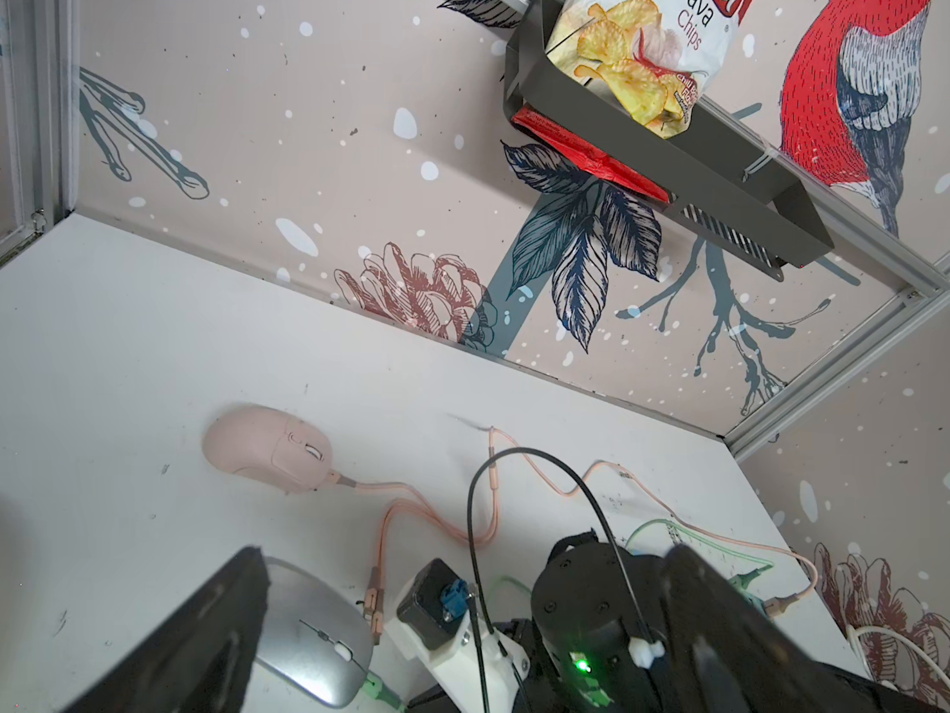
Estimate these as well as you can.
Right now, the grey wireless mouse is 307 millimeters from the gripper tips.
